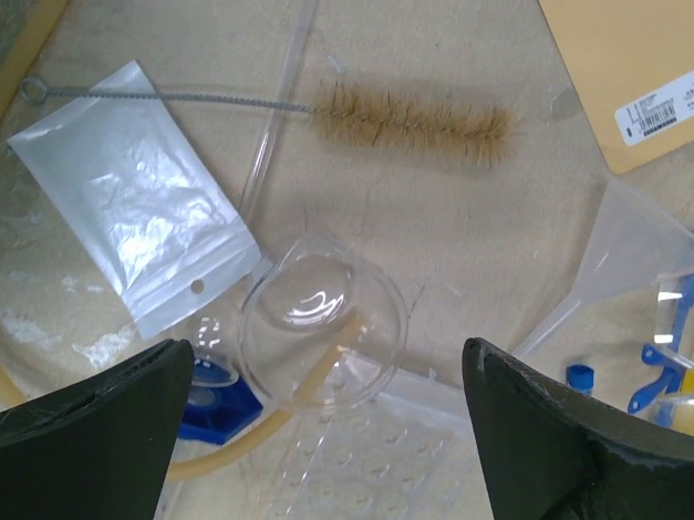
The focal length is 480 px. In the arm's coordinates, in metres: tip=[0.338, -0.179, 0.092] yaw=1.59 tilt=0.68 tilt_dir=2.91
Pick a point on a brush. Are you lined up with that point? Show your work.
Brush: pixel (361, 116)
Spot straight below the gripper: (300, 295)
Gap right in the picture ≈ 0.028 m
Gap up in the picture ≈ 0.080 m
Picture right, in the arm's axes = (cos(yaw), sin(yaw)) = (cos(1.59), sin(1.59)) = (-0.019, 1.000)
Picture up, in the arm's axes = (-sin(yaw), cos(yaw)) = (-1.000, -0.019)
Move = gap right × picture right + gap up × picture up = 0.028 × (-0.019, 1.000) + 0.080 × (-1.000, -0.019) = (-0.081, 0.026) m
Target = tip + move = (0.338, -0.179) + (-0.081, 0.026) = (0.257, -0.153) m
Distance to move = √((-0.081)² + 0.026²) = 0.085 m
Lined up (within 0.02 m)? 0.085 ≥ 0.02, so no
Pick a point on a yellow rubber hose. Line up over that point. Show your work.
Yellow rubber hose: pixel (34, 41)
Spot straight below the gripper: (300, 295)
Gap right in the picture ≈ -0.099 m
Gap up in the picture ≈ 0.105 m
Picture right, in the arm's axes = (cos(yaw), sin(yaw)) = (cos(1.59), sin(1.59)) = (-0.019, 1.000)
Picture up, in the arm's axes = (-sin(yaw), cos(yaw)) = (-1.000, -0.019)
Move = gap right × picture right + gap up × picture up = -0.099 × (-0.019, 1.000) + 0.105 × (-1.000, -0.019) = (-0.103, -0.101) m
Target = tip + move = (0.338, -0.179) + (-0.103, -0.101) = (0.235, -0.280) m
Distance to move = √((-0.103)² + (-0.101)²) = 0.144 m
Lined up before moving (within 0.02 m)? 0.144 ≥ 0.02, so no
